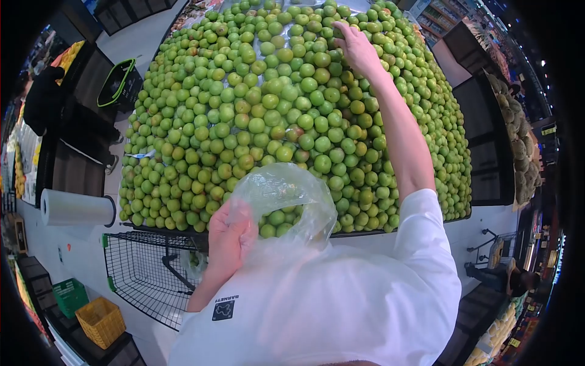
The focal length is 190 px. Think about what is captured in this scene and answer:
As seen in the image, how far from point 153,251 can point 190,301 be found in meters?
0.91

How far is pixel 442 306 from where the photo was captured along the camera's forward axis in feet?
0.40

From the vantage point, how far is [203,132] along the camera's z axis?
1.421 ft

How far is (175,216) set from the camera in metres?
0.45

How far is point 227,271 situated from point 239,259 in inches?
1.17

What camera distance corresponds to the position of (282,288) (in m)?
0.23

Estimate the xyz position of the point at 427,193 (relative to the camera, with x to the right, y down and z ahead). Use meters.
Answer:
(0.230, 0.009, 0.238)

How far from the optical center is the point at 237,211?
24.7 cm

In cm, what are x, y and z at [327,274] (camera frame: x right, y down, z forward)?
(6.1, 12.7, 24.7)

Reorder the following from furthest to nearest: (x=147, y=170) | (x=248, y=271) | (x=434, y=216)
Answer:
(x=147, y=170) → (x=248, y=271) → (x=434, y=216)

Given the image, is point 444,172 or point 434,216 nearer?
point 434,216

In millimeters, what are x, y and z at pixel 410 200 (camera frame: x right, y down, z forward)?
(202, 21, 253)

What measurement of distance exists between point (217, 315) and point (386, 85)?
0.47 metres

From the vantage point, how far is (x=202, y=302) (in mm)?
294

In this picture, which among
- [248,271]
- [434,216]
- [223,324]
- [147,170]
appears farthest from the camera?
[147,170]

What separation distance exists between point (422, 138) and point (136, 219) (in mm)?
771

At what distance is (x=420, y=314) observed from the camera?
131 mm

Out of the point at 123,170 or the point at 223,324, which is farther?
the point at 123,170

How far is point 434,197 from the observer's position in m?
0.23

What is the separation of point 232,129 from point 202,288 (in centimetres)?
37.1

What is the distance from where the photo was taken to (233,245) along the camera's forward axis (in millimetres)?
250

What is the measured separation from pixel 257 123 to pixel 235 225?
0.26 m
